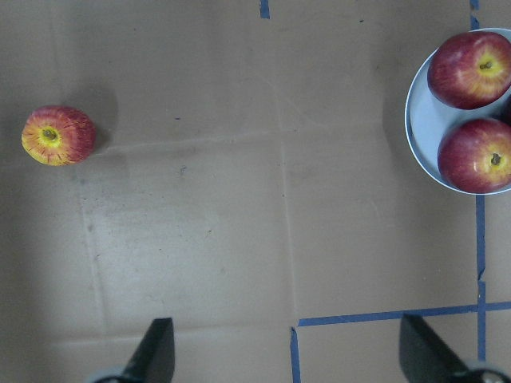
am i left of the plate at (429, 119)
yes

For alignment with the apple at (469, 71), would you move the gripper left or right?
The side of the gripper that the apple at (469, 71) is on is the right.

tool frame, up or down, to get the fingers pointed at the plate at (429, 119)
To aim directly at the plate at (429, 119), the end effector must shift, in its own frame, up.

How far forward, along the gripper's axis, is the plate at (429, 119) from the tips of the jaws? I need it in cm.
In the pointing direction, the distance still to close between the jaws and the plate at (429, 119) is 28.2 cm.

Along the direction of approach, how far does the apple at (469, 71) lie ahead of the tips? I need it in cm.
In the gripper's forward direction, the gap from the tips to the apple at (469, 71) measures 21.7 cm.

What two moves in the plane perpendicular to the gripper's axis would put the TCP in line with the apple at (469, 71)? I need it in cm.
The sideways and vertical offset from the gripper's axis to the apple at (469, 71) is 19.1 cm to the right and 15.4 cm up.

